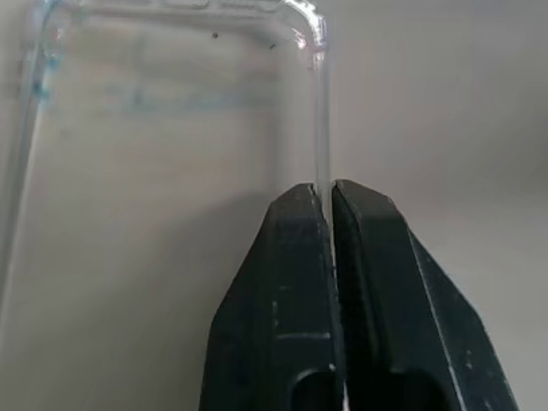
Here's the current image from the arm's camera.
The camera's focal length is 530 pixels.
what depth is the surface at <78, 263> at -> Around 10.0 centimetres.
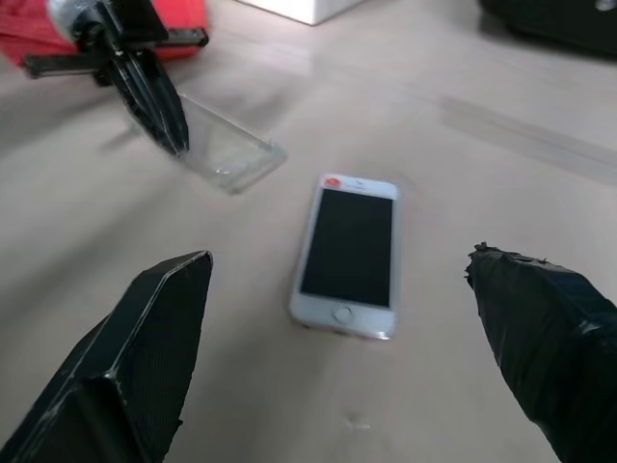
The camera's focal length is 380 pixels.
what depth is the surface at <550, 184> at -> Around 27.8 centimetres.
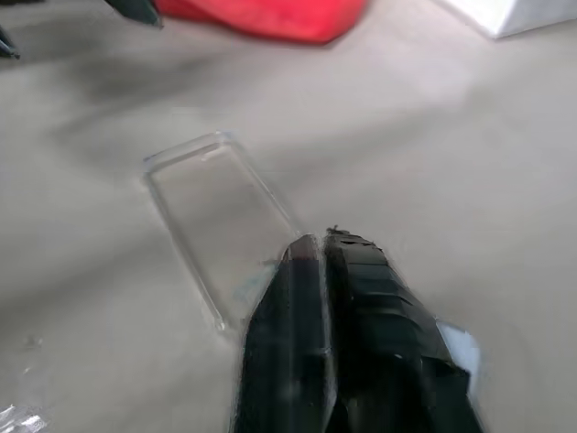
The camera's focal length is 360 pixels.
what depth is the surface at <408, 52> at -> Around 29.8 centimetres.
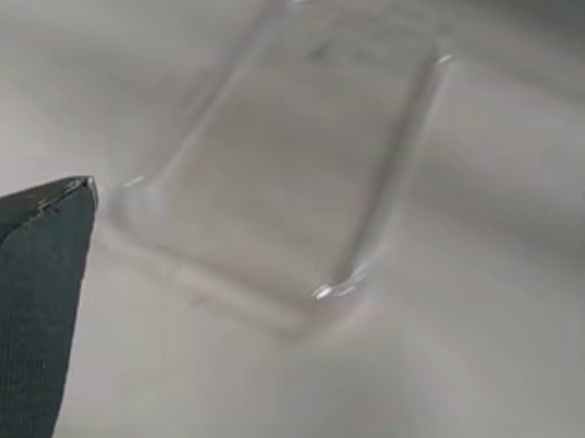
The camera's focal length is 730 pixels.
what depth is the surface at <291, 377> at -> Around 15.4 centimetres.
